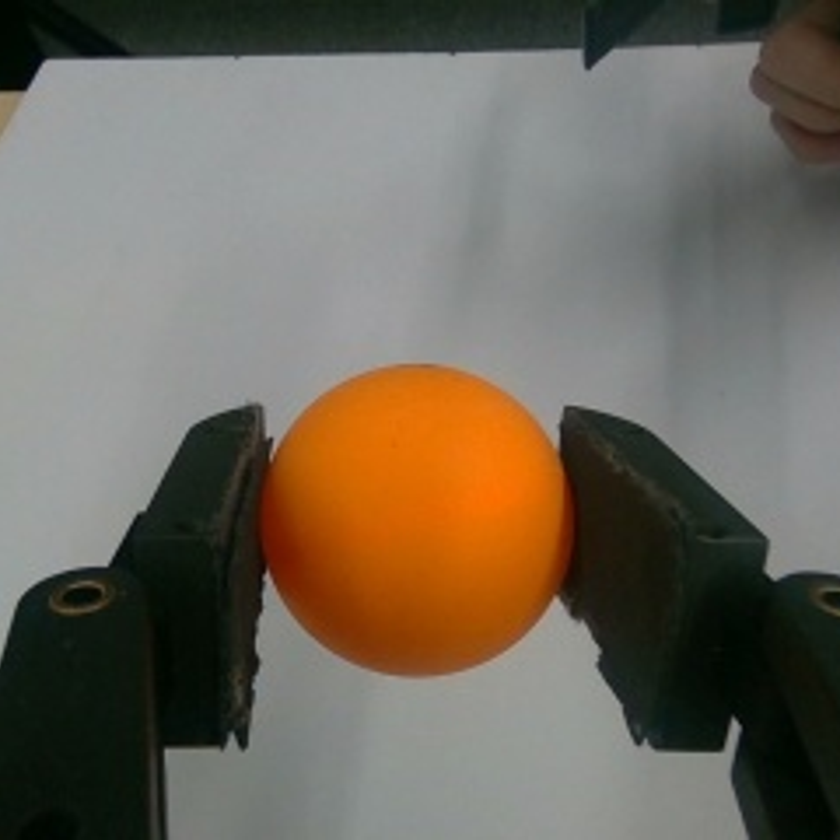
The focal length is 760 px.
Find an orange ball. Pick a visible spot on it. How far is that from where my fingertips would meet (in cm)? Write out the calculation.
Where the fingertips would meet: pixel (411, 470), depth ≈ 11.4 cm
Orange ball: pixel (414, 505), depth ≈ 7.3 cm
Forward = object depth − fingertip depth = 7.3 − 11.4 = -4.1 cm
Right of the fingertips ≈ -0.3 cm
Down from the fingertips ≈ 0.1 cm
Straight-line distance = √(forward² + right² + down²) = √((-4.1)² + (-0.3)² + 0.1²) = 4.1 cm
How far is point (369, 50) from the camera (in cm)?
154.8
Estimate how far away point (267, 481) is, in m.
0.087
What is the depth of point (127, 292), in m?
0.361
